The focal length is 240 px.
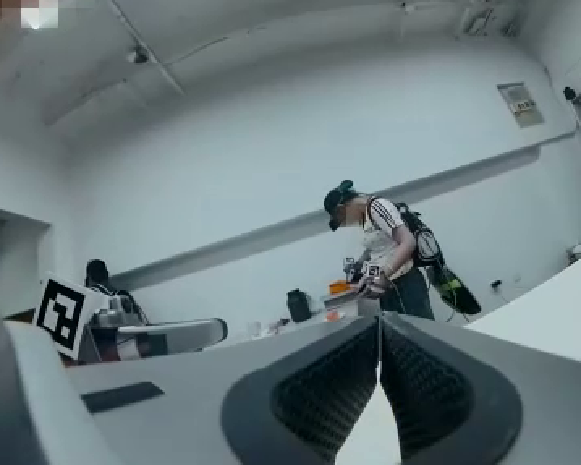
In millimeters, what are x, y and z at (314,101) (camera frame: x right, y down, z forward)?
(162, -1173, 2035)

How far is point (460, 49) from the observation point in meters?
1.692

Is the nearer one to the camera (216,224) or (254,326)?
(254,326)

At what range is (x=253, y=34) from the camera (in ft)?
6.234

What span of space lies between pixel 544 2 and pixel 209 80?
3814 millimetres

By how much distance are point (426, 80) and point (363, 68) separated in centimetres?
63.4

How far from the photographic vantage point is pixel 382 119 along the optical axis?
6.087 feet

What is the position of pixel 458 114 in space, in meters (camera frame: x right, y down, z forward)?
(1.463, -1.068, 1.668)

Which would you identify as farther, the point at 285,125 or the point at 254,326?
the point at 285,125

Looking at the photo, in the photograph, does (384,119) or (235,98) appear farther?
(235,98)

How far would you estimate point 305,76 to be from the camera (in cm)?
208.9

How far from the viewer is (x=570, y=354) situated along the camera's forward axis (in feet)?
0.676

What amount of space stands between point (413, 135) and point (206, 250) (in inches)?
80.76

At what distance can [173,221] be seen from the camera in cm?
227.5

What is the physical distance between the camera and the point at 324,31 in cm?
188.9

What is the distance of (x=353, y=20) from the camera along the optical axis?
1750mm

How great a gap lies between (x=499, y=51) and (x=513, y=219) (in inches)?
78.60

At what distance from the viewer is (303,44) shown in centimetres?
203.7

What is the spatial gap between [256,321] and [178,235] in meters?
0.984

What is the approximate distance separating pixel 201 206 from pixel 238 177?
414 mm

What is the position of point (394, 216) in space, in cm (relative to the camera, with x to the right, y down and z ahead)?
(53.9, -7.7, 121.2)
